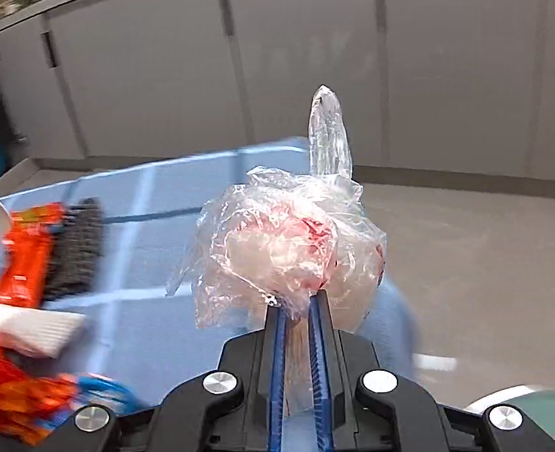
foreground pick, the surface at column 45, row 96 vs the white wad at column 32, row 331 = the white wad at column 32, row 331
farther one between the surface at column 422, row 292 and the surface at column 348, row 283 = the surface at column 422, row 292
farther object (the surface at column 129, row 353 | the surface at column 504, row 118) = the surface at column 504, row 118
